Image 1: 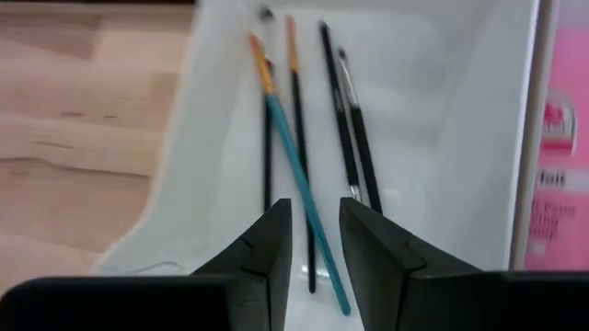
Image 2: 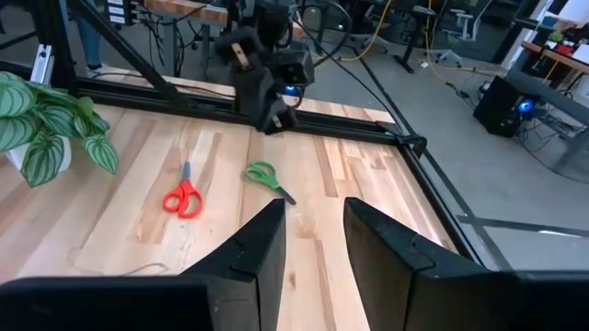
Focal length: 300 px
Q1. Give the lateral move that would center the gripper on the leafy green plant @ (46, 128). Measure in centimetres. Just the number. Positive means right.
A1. -32.2

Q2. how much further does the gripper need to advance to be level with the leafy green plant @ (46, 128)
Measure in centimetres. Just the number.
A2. 27.0

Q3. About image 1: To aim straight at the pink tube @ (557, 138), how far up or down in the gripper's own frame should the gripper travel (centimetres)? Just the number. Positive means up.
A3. 2.3

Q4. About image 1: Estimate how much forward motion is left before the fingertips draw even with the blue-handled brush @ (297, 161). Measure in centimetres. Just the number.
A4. 7.6

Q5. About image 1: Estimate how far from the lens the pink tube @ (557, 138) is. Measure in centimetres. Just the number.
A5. 12.2

